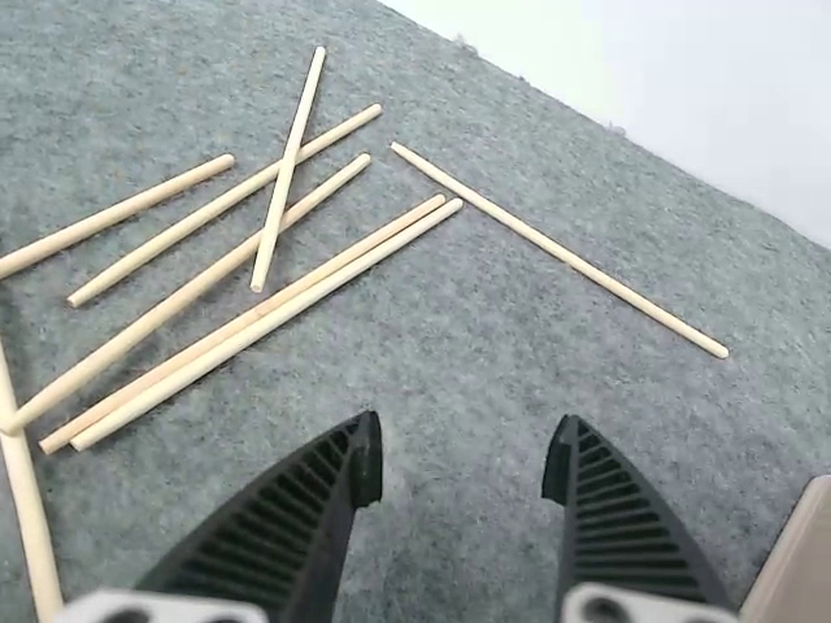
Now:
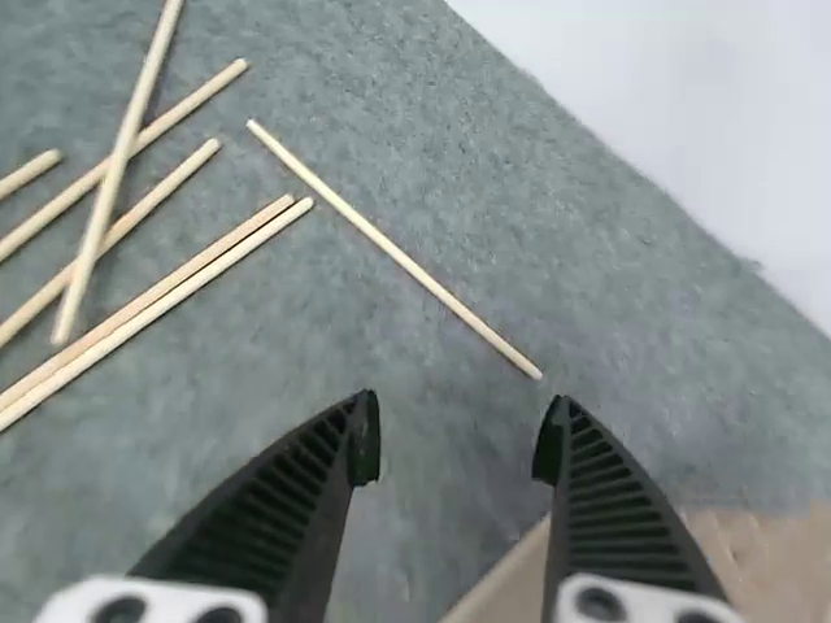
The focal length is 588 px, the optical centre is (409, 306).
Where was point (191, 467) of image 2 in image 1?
[399, 432]
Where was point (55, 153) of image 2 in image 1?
[230, 157]
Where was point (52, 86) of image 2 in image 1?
[222, 114]
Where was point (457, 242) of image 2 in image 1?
[599, 243]
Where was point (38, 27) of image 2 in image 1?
[206, 77]
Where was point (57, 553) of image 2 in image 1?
hidden
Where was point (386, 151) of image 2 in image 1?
[512, 173]
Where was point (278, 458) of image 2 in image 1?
on the gripper
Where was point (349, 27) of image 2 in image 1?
[456, 94]
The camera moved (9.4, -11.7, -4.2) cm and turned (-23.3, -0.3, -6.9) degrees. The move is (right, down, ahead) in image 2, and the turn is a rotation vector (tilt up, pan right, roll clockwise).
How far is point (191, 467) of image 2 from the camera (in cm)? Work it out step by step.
Match in image 1: (399, 432)
Lens distortion: small
Corrected for the turn = (399, 432) rotated by (23.3, 0.3, 6.9) degrees = (402, 188)
Parallax in y = 188 − 467 = -279 px
Pixels from centre = 188 − 306 = -118 px
Depth = (focal length × move down − pixels from centre × move ahead) ÷ parallax = (588 × (-11.7) − (-118) × (-4.2)) ÷ (-279) = (-6879.6 − 495.6) ÷ (-279) = -7375.2 ÷ (-279) = 26.4 cm
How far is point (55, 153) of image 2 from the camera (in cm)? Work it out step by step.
Match in image 1: (230, 157)
Lens distortion: small
Corrected for the turn = (230, 157) rotated by (23.3, 0.3, 6.9) degrees = (233, -172)
Parallax in y = -172 − 153 = -325 px
Pixels from centre = -172 − 306 = -478 px
Depth = (focal length × move down − pixels from centre × move ahead) ÷ parallax = (588 × (-11.7) − (-478) × (-4.2)) ÷ (-325) = (-6879.6 − 2007.6) ÷ (-325) = -8887.2 ÷ (-325) = 27.3 cm
